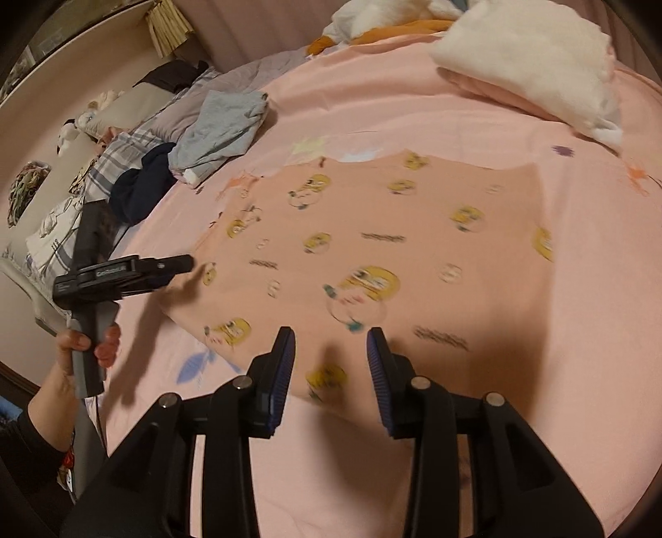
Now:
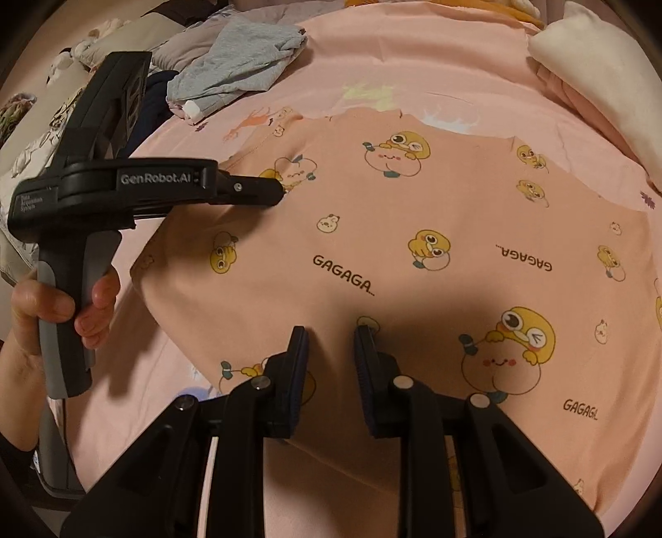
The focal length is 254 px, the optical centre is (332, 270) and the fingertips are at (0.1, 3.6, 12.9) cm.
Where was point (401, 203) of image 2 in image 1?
[307, 223]
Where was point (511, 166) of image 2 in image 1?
[396, 173]
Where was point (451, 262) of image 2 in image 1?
[329, 249]
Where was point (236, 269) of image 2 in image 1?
[219, 279]
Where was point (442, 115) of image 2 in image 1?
[357, 150]
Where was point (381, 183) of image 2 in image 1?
[296, 213]
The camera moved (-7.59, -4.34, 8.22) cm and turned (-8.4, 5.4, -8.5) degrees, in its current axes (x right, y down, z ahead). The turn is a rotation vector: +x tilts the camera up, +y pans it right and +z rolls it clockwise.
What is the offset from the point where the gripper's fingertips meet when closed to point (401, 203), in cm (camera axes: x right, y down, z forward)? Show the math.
In image 1: (307, 223)
Lens distortion: small
Without the rotation = (307, 223) rotated by (8.4, -5.4, 8.5) degrees = (292, 177)
Shift in x = 292 - 401 = -109 px
Pixels from centre = 292 - 332 = -40 px
Depth = (focal length * move right - pixels from centre * move ahead) / shift = (254 * (-7.59) - (-40) * 8.22) / (-109) = (-1927.86 - (-328.8)) / (-109) = -1599.06 / (-109) = 14.7 cm
Right of the camera ≈ 4.2 cm
Down from the camera ≈ -4.1 cm
From the fingertips = (right, down, depth) - fingertips = (4.2, -4.1, 14.7) - (0.1, 3.6, 12.9) = (4.1, -7.7, 1.8) cm
Between the fingers? no
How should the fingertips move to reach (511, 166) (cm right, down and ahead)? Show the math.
In image 1: (396, 173)
Lens distortion: too large to triangulate
Depth by eye ≈ 14.3 cm
Right of the camera ≈ 13.4 cm
Down from the camera ≈ -7.8 cm
From the fingertips = (right, down, depth) - fingertips = (13.4, -7.8, 14.3) - (0.1, 3.6, 12.9) = (13.3, -11.4, 1.4) cm
Between the fingers? no
